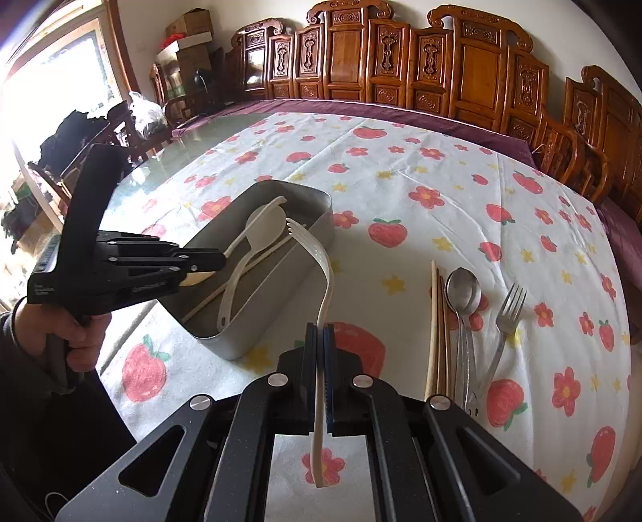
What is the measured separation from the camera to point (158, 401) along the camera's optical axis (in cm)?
19.3

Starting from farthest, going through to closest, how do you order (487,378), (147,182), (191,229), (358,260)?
(147,182) → (191,229) → (358,260) → (487,378)

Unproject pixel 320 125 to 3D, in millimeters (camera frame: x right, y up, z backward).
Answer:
(2, 379, -568)

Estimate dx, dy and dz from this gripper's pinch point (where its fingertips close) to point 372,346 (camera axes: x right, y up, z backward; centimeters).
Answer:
(4.8, -3.3, -8.7)

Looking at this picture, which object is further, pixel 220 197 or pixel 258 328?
pixel 220 197

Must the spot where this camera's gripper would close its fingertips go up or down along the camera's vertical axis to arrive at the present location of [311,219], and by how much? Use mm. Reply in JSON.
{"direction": "up", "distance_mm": 104}

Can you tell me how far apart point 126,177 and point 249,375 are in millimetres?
864

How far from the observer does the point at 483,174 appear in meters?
0.377

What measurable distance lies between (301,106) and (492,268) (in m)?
1.250

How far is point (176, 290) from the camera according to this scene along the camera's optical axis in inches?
6.06

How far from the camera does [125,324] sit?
256mm

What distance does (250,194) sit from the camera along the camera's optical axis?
308 millimetres

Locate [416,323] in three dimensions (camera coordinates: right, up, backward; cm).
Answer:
(9.5, -5.1, -22.5)

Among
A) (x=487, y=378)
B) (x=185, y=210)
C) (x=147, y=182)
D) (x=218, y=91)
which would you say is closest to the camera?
(x=487, y=378)

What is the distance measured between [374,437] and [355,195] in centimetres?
34.1

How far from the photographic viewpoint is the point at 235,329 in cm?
19.2

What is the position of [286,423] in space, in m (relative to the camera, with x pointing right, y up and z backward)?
(-0.010, -0.047, -0.066)

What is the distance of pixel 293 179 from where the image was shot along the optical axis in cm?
40.3

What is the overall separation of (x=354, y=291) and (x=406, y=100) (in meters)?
1.188

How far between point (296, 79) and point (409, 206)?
140.7 cm

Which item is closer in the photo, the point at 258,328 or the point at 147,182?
the point at 258,328

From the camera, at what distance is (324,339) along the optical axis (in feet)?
0.353

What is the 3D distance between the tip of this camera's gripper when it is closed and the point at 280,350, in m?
0.109

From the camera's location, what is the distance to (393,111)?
93.1cm

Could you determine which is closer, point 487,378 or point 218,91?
point 487,378

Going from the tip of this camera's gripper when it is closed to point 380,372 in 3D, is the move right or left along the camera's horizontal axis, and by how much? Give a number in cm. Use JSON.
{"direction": "right", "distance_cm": 5.2}

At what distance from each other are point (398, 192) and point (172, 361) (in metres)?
0.377
